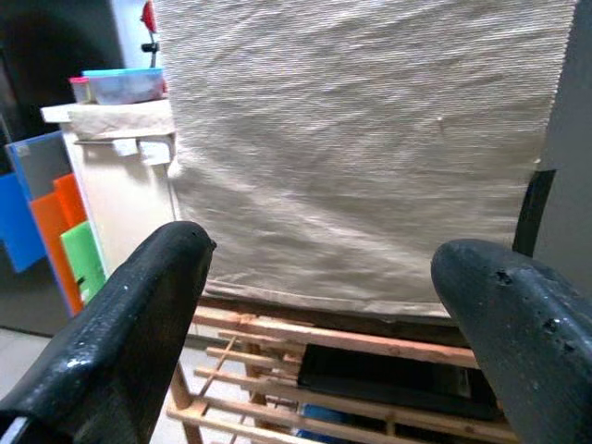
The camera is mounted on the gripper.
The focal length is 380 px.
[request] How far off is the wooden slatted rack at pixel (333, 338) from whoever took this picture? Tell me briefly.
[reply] Close to 13.3 in.
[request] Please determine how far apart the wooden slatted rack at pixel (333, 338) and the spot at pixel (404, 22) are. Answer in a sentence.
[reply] It's about 10.2 in.
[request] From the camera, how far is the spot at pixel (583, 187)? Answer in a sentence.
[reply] It's about 9.9 in away.
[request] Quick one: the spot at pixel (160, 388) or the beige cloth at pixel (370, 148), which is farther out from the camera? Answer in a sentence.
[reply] I think the beige cloth at pixel (370, 148).
